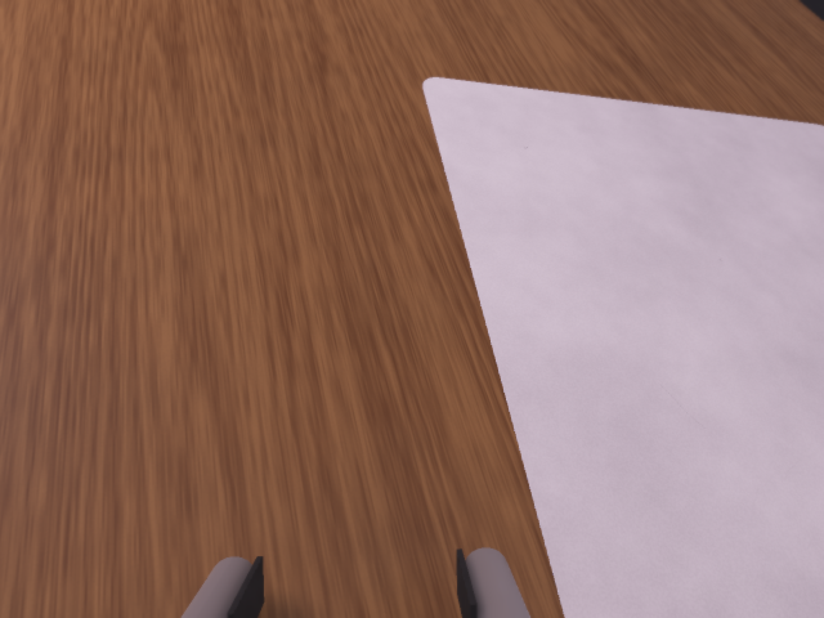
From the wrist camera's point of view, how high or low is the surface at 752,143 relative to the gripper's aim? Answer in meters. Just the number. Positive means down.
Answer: -0.16
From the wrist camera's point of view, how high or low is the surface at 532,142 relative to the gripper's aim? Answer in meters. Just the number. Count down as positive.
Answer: -0.15
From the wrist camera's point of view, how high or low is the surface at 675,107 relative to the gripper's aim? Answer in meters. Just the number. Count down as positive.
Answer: -0.18
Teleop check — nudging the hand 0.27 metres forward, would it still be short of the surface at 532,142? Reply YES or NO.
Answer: NO
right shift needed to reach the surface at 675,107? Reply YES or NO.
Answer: YES
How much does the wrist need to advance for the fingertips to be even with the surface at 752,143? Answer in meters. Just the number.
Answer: 0.20
